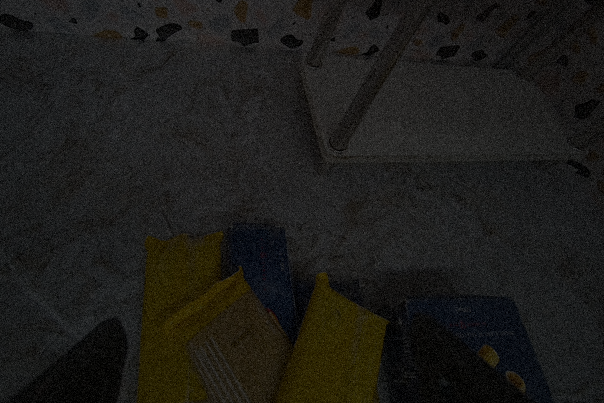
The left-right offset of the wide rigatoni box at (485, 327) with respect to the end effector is 23 centimetres right.
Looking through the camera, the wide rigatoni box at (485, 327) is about 31 centimetres away.
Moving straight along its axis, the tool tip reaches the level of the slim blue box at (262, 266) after 19 centimetres.
